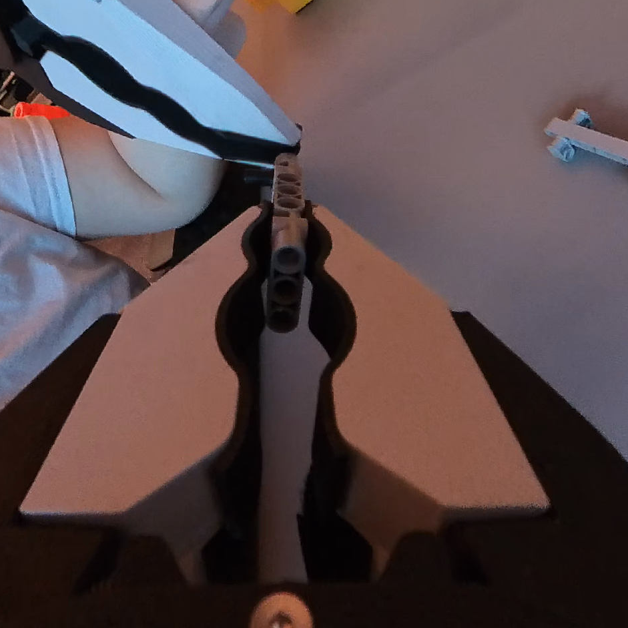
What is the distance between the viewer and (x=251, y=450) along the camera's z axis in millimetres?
365

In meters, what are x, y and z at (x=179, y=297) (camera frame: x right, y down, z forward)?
(-0.026, -0.004, 0.098)

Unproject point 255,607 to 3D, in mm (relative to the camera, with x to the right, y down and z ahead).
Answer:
(-6, 28, 55)

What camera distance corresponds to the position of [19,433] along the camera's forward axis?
2.92 inches

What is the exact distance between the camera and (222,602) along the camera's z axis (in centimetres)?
5.5

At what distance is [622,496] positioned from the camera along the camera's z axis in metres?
0.071

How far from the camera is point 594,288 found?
0.259 m

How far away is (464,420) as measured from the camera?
0.079m

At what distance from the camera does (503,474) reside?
72 mm

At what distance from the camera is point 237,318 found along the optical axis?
0.330 ft

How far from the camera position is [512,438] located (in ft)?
0.251
